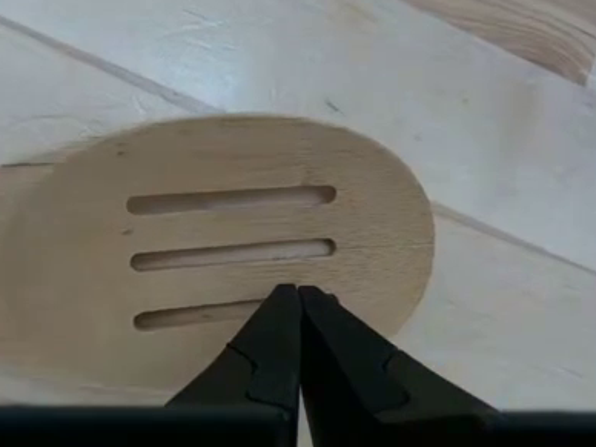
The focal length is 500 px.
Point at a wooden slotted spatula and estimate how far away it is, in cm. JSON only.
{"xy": [85, 264], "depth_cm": 10.7}
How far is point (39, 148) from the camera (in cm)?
10.8
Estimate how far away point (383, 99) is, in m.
0.119
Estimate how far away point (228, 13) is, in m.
0.115
